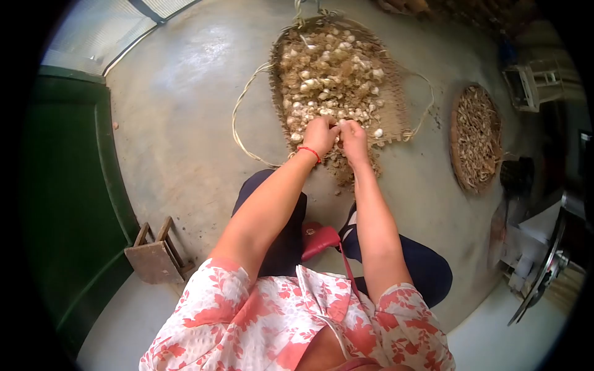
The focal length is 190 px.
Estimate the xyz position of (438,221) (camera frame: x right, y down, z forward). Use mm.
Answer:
(663, 190, 779)

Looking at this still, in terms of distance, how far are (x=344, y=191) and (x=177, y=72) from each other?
757mm

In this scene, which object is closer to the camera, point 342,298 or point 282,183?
point 342,298

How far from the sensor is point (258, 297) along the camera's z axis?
21.5 cm

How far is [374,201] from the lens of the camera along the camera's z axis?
384 mm

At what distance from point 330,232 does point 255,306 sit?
30.7 centimetres

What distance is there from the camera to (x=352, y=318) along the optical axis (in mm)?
205

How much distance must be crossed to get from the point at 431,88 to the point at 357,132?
53.1cm

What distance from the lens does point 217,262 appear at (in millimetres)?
213

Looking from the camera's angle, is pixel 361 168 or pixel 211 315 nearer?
pixel 211 315

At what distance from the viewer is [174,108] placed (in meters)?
0.511

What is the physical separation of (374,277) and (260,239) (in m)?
0.215

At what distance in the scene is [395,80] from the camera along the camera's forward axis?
0.493 m

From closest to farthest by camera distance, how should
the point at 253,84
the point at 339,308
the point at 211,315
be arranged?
the point at 211,315, the point at 339,308, the point at 253,84

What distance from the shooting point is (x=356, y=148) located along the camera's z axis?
16.33 inches

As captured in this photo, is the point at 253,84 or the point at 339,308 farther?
the point at 253,84

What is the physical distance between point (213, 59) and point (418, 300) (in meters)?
0.820

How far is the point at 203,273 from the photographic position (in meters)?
0.193

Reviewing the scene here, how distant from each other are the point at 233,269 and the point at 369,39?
26.69 inches

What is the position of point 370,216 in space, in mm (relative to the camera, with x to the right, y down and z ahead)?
(134, 68, 379)

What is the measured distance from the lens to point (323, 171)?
638mm

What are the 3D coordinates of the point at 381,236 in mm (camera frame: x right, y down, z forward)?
(150, 105, 350)

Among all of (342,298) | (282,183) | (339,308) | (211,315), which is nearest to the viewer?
(211,315)
